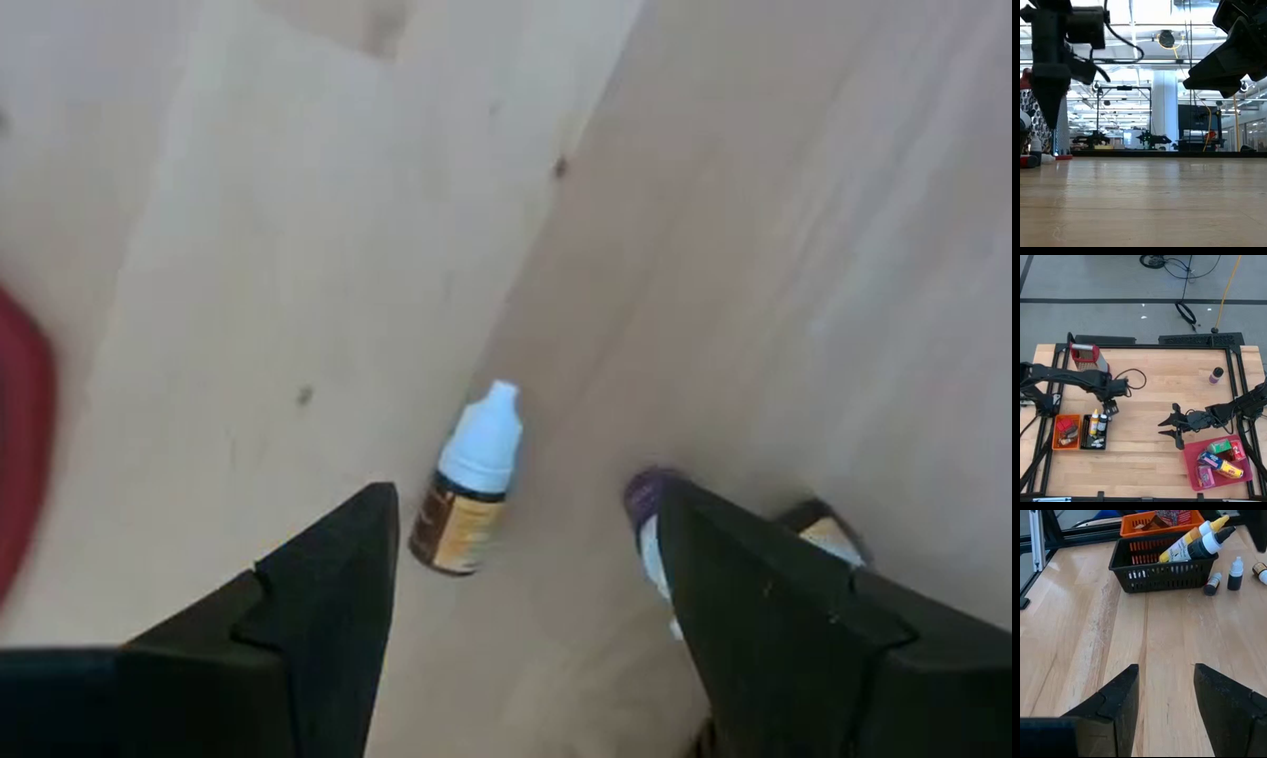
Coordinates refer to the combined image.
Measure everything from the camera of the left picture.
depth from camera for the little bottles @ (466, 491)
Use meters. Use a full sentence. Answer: The little bottles @ (466, 491) sits 0.156 meters from the camera.
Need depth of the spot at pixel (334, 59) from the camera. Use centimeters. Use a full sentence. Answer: From where the picture was taken, the spot at pixel (334, 59) is about 14.7 centimeters away.
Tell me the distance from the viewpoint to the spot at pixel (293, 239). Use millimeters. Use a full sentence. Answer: The spot at pixel (293, 239) appears at a camera distance of 157 millimeters.
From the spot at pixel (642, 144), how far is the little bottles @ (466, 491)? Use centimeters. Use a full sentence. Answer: As the crow flies, the spot at pixel (642, 144) to the little bottles @ (466, 491) is 8.6 centimeters.
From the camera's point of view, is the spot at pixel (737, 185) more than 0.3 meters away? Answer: no
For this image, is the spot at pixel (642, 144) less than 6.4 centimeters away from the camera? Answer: no
